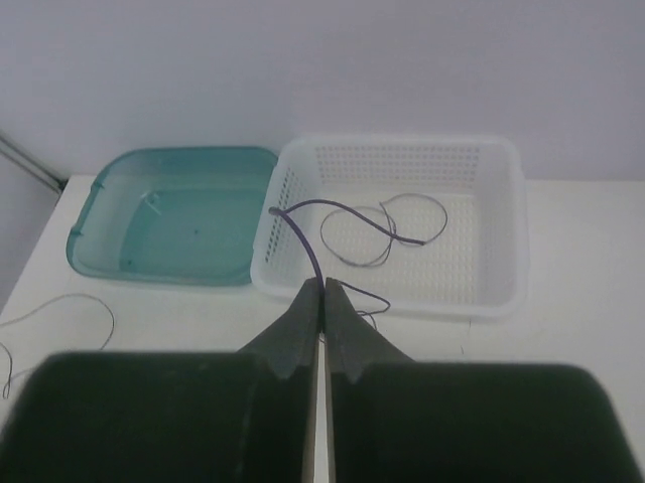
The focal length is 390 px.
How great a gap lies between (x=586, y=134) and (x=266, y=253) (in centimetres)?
48.0

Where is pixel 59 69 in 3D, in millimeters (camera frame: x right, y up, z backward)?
(-400, 258, -576)

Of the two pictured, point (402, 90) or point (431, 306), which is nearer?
point (431, 306)

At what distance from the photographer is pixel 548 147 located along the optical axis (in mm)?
575

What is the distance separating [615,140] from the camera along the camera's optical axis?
1.788 ft

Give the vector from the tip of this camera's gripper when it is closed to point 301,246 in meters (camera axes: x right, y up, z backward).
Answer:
(-0.038, 0.011, -0.490)

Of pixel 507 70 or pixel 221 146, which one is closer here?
pixel 507 70

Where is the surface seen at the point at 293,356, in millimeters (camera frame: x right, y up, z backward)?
(-6, -23, -76)

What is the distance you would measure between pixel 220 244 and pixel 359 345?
0.645 meters

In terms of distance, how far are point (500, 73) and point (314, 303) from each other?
47.7 centimetres

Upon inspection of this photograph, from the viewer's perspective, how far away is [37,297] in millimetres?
715

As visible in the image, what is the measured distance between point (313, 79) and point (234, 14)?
0.413 ft

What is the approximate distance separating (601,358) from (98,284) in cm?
82.3

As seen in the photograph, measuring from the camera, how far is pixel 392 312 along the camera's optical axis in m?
0.597

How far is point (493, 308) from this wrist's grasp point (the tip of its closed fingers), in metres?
0.368

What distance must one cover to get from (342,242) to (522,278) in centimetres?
27.9

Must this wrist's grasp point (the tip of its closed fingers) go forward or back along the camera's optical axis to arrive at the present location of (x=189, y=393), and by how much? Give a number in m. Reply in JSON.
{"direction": "back", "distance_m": 0.119}

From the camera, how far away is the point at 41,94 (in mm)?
631

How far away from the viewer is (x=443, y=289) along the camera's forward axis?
580mm

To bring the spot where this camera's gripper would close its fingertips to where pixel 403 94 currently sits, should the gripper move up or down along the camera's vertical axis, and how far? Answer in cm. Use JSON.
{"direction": "up", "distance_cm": 21.7}

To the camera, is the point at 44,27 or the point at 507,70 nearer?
the point at 507,70

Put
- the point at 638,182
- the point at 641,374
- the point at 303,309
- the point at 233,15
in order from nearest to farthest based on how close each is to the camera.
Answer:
the point at 303,309 < the point at 233,15 < the point at 641,374 < the point at 638,182

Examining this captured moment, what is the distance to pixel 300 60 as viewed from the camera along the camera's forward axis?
50.0cm

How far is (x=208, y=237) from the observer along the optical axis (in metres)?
0.709

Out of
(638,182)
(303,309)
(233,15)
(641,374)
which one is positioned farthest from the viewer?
(638,182)

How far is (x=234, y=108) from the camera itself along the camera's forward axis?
1.952ft

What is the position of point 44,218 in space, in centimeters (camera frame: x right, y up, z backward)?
(-64.5, 5.2, -87.6)
